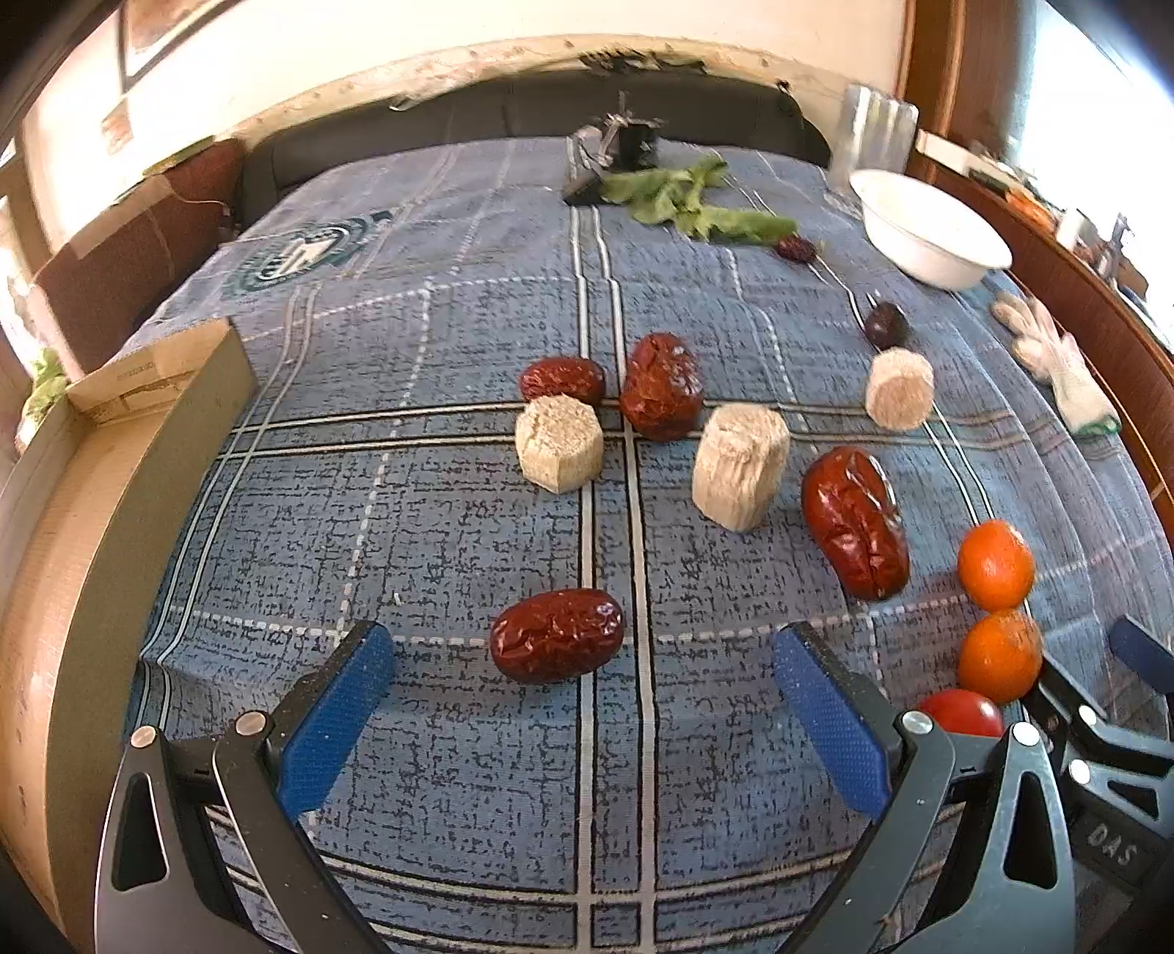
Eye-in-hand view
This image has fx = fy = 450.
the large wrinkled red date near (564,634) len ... 1.3 inches.
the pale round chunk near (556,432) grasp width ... 1.1 inches.
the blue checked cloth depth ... 3.5 inches.
